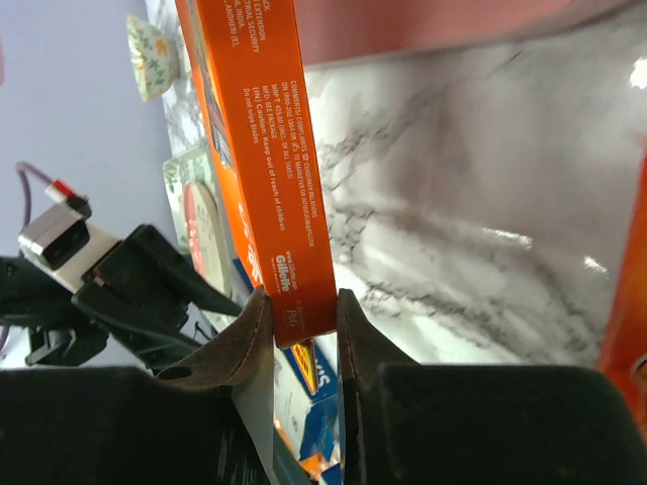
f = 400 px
[request] Determine whether the surface at (x=285, y=212) or the surface at (x=503, y=323) is closer to the camera.
[reply] the surface at (x=285, y=212)
[request] depth of the surface at (x=89, y=66)
[reply] about 733 millimetres
[request] Distance of the surface at (x=553, y=272) from the lens?
[reply] about 148 millimetres
[request] Which has the larger distance to the camera, the surface at (x=331, y=355) or the surface at (x=28, y=66)?
[reply] the surface at (x=28, y=66)
[request] Quick one: depth of the surface at (x=297, y=39)?
[reply] about 105 millimetres
